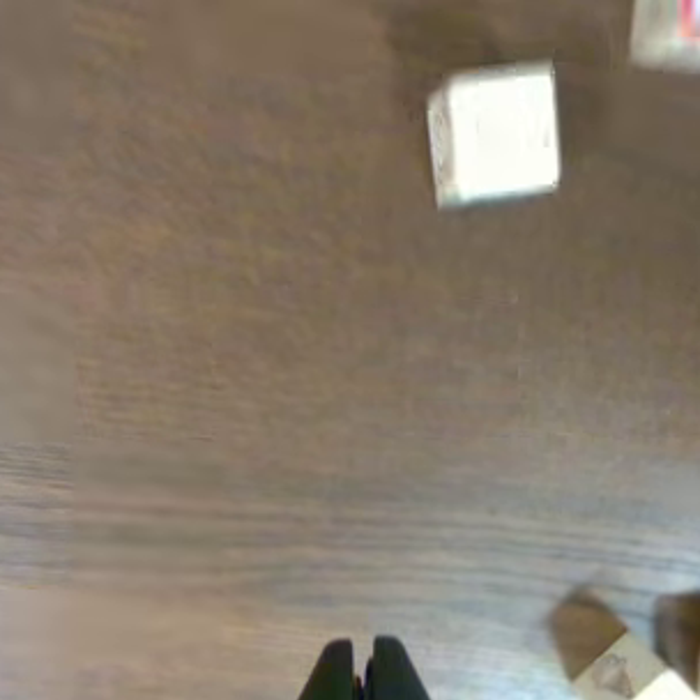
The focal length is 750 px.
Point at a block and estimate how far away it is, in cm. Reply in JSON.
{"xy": [493, 107], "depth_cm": 20.7}
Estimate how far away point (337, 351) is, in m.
0.245
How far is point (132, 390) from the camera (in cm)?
23.9
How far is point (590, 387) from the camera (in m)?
0.259
